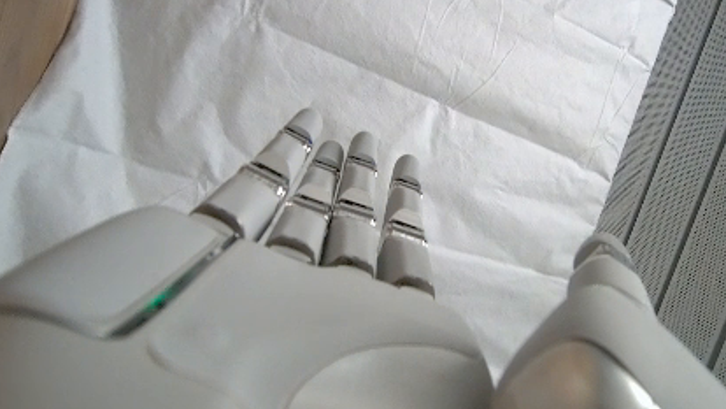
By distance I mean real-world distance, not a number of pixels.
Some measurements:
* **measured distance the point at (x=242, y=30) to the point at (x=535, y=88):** 47 cm
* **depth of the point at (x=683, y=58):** 127 cm
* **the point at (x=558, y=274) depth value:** 72 cm
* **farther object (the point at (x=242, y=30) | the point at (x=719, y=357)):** The point at (x=719, y=357)
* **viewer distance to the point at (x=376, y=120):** 60 cm
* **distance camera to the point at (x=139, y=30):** 52 cm
